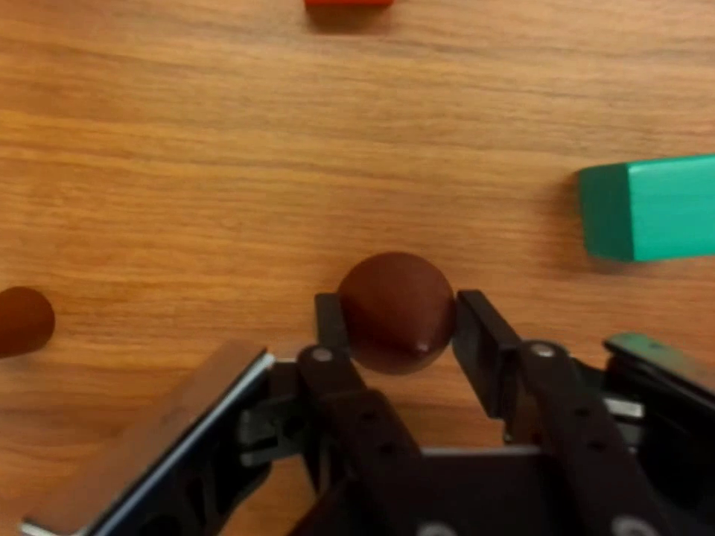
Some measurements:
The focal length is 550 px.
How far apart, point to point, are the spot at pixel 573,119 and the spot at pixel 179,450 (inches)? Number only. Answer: 6.8
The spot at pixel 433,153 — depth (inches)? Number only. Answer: 7.9
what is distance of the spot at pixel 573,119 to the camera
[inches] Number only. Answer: 7.9
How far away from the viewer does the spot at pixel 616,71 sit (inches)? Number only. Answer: 7.8
